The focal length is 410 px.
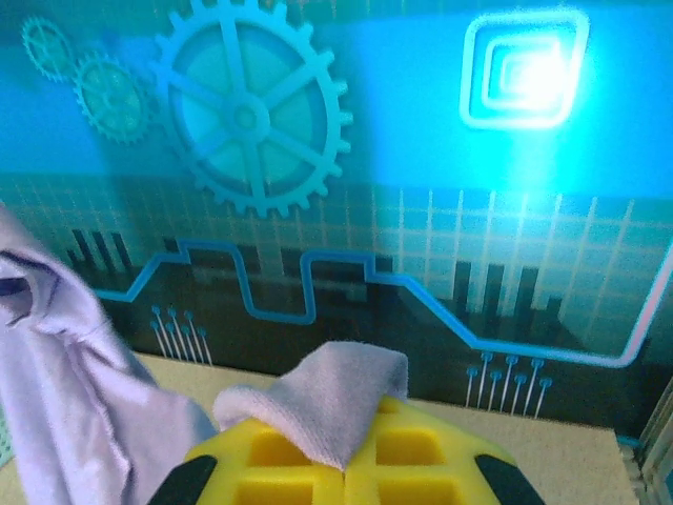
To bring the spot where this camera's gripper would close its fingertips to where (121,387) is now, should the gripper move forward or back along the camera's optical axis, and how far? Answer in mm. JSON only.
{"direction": "forward", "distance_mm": 208}

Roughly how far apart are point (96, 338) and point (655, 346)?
0.658 meters

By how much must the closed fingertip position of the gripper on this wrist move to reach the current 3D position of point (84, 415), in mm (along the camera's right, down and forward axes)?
(-183, 79, 199)

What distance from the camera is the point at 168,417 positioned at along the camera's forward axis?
297 mm

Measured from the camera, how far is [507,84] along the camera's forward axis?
434 mm

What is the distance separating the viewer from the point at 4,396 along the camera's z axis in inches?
11.80

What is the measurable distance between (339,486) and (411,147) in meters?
0.480

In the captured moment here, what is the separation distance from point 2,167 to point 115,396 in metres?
0.632

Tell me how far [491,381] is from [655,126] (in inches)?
16.61

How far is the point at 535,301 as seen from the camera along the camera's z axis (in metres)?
0.564

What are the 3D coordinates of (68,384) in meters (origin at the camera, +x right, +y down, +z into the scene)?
(-0.196, 0.093, 0.296)

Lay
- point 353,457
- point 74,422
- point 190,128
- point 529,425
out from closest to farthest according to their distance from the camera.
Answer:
point 353,457, point 74,422, point 190,128, point 529,425

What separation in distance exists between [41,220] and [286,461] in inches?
34.18

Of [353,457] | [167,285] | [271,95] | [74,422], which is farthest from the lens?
[167,285]

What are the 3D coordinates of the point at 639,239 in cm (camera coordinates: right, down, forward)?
(35.6, -2.0, 48.0)

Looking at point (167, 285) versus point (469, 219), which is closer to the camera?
point (469, 219)

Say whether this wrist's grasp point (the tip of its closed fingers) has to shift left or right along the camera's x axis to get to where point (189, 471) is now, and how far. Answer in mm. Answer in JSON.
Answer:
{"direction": "left", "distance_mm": 23}

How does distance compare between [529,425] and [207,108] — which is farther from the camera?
[529,425]

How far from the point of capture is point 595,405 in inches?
24.86

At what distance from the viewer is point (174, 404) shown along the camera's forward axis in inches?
11.80

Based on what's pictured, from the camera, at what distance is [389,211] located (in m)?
0.553

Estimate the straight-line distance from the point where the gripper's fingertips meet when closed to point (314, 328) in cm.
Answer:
62.0

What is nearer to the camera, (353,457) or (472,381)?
(353,457)

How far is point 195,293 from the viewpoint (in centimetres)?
74.0

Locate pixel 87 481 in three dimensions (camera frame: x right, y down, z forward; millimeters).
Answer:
(-172, 154, 280)

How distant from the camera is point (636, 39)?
38.4cm

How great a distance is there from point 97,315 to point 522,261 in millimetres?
482
